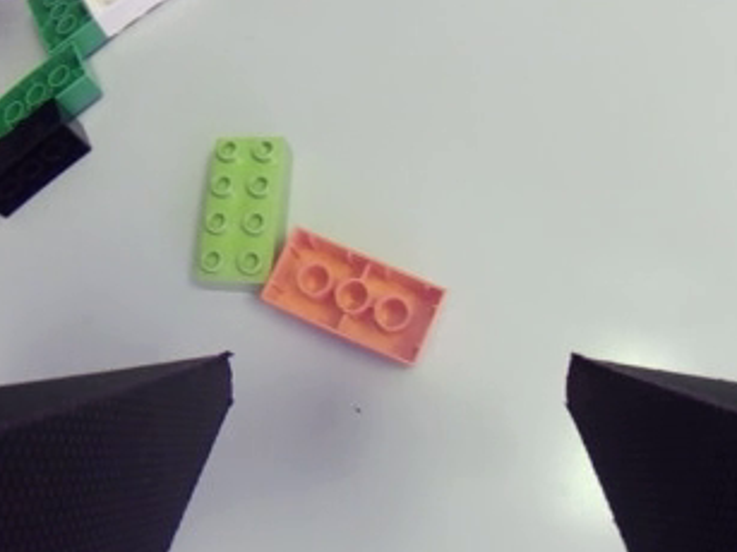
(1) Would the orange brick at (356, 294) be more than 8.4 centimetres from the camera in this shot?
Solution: yes
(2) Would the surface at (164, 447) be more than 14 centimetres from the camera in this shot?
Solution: no
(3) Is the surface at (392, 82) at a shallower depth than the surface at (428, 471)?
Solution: no
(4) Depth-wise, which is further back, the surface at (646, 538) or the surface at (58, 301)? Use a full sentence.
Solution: When the surface at (646, 538) and the surface at (58, 301) are compared by camera distance, the farther is the surface at (58, 301).
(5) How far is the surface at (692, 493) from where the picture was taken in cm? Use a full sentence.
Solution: The surface at (692, 493) appears at a camera distance of 6.4 centimetres.
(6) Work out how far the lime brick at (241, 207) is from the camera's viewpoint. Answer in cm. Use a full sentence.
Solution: The camera depth at the lime brick at (241, 207) is 21.5 centimetres.
